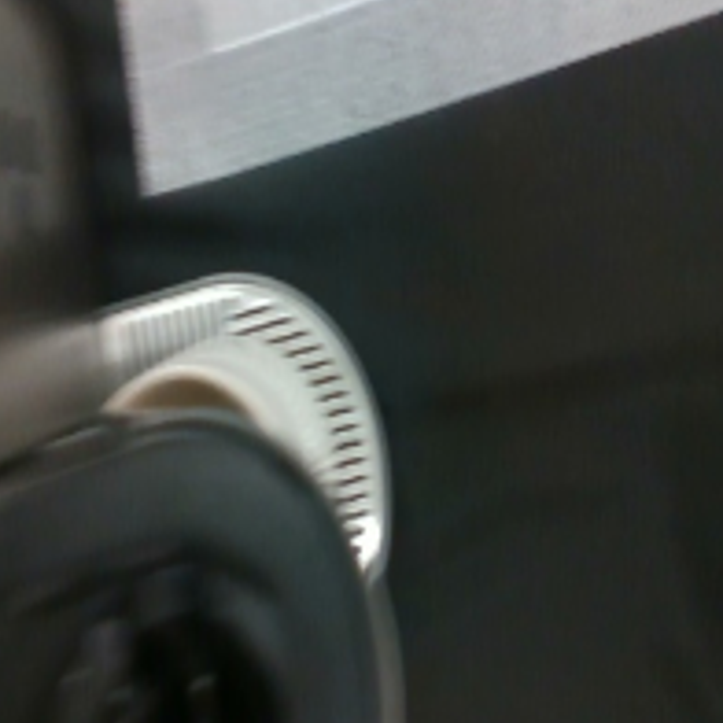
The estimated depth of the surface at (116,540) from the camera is 18.9 cm.
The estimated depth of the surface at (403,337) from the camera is 45.4 cm.
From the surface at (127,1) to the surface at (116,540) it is 31.5 cm.
